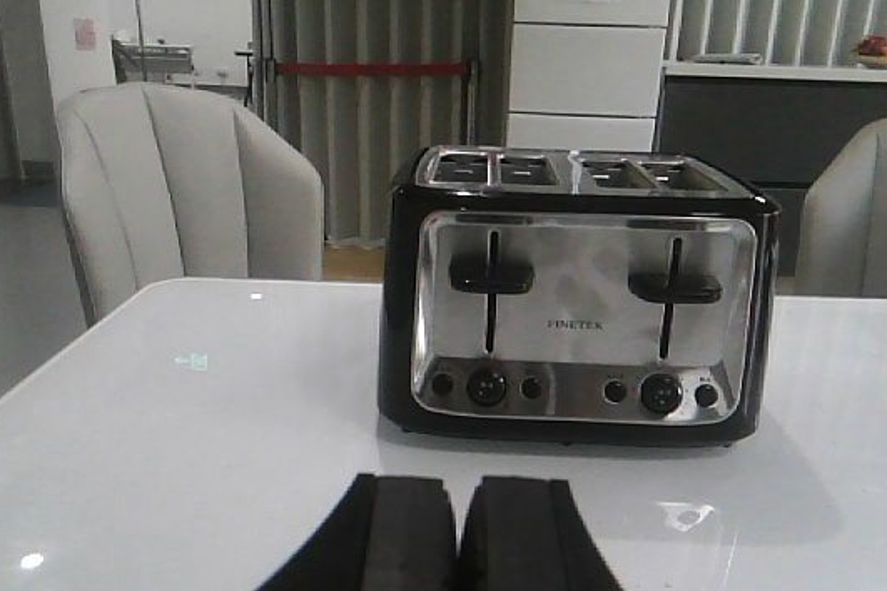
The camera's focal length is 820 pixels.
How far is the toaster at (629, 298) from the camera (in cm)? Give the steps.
Real size ≈ 25.1 cm
Opposite edges: (384, 286), (771, 306)
Size in the image = sqrt((771 - 384)^2 + (306 - 286)^2) = 388 px
Depth = focal length * real size / size in the image = 820 * 25.1 / 388 = 53.0 cm
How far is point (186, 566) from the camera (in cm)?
43.4
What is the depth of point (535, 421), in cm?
54.7
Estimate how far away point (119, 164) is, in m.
1.427
